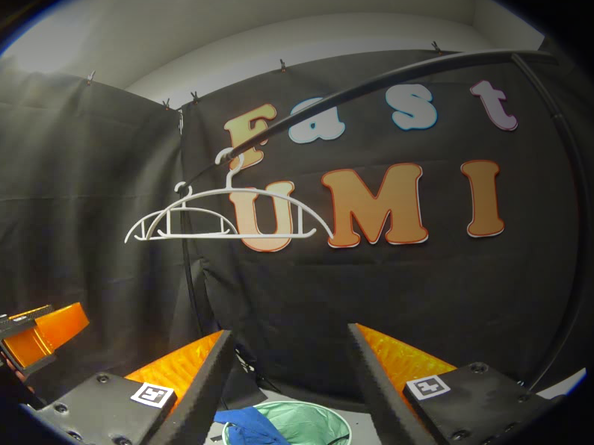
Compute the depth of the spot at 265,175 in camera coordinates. approx. 103.8 cm
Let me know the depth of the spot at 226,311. approx. 120.5 cm
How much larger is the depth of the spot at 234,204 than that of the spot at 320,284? approx. 15.3 cm
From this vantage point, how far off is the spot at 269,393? approx. 110.1 cm
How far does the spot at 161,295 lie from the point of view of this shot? approx. 101.9 cm
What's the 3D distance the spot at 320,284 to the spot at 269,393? approx. 91.9 cm
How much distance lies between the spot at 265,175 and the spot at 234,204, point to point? approx. 22.4 cm
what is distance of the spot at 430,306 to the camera approx. 76.8 cm
